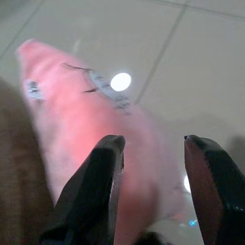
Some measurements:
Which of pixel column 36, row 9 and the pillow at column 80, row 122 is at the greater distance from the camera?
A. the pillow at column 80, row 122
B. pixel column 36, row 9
B. pixel column 36, row 9
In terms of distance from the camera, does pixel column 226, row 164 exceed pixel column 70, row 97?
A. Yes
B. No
B. No
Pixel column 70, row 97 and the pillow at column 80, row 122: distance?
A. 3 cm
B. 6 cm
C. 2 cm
A. 3 cm
